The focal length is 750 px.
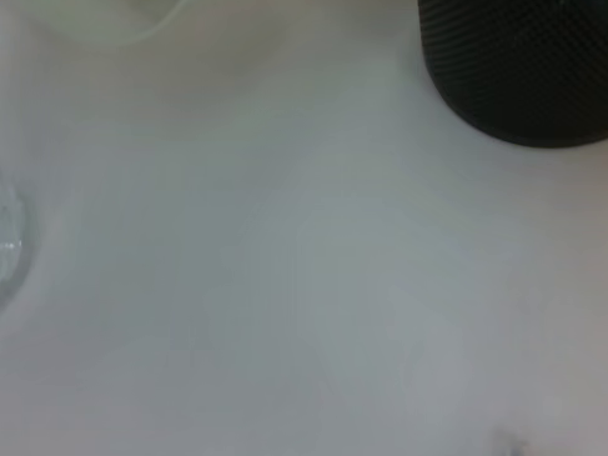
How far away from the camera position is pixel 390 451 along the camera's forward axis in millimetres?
207

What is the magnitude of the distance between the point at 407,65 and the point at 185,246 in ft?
0.30

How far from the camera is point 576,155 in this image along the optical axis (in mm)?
220

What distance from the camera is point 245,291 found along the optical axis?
22.9 centimetres

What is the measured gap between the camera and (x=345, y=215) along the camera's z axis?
0.753ft

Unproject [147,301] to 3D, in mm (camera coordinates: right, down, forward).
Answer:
(-48, 23, 235)

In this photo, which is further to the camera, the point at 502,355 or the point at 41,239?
the point at 41,239

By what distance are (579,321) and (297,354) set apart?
7.9 centimetres

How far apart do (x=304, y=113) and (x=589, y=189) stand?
9.0 centimetres

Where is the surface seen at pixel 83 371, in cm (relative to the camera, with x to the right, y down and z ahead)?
(-6.7, 4.4, 23.3)

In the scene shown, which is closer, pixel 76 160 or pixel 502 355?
pixel 502 355

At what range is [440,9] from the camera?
190 millimetres

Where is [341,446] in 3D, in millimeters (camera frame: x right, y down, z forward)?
(10, 61, 210)

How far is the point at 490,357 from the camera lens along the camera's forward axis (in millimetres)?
208

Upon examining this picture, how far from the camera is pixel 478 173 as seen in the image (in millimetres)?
225

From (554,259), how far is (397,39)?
86 mm

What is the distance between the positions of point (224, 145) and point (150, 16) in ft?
0.18

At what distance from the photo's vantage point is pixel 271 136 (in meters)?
0.24

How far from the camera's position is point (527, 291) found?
0.21 metres
